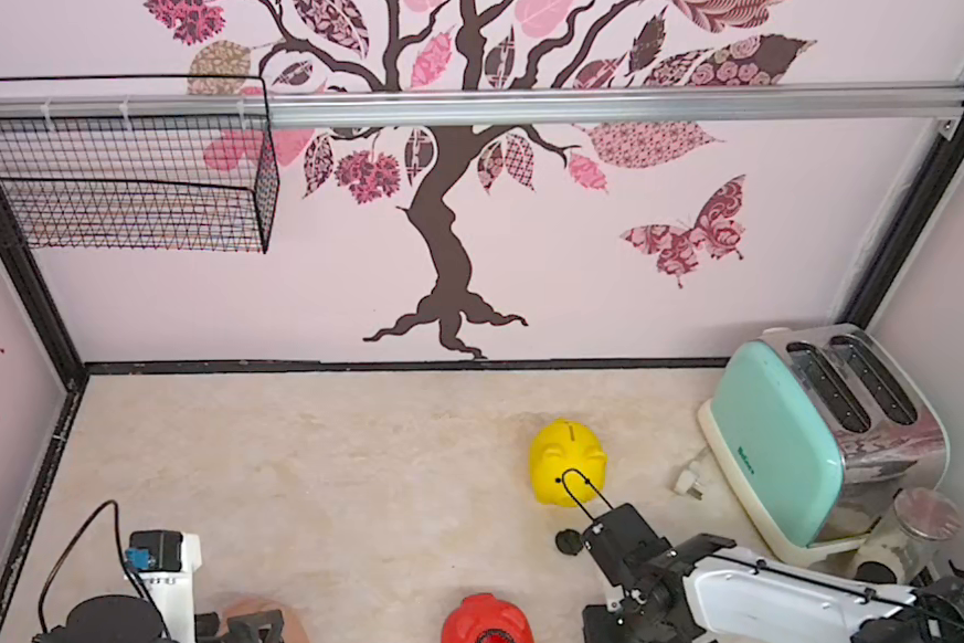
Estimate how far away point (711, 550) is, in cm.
68.4
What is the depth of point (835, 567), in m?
0.997
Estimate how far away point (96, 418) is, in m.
1.173
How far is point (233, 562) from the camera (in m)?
1.023
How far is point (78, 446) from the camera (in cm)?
113.5
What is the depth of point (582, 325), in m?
1.243
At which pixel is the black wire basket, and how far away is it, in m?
(69, 166), 0.965 m
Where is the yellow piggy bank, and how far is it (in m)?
(568, 461), 1.017 m
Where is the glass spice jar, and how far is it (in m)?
(906, 537), 0.884 m
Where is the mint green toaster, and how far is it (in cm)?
(819, 436), 91.6 cm
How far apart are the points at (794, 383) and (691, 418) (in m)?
0.216
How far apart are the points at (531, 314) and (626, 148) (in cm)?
29.2
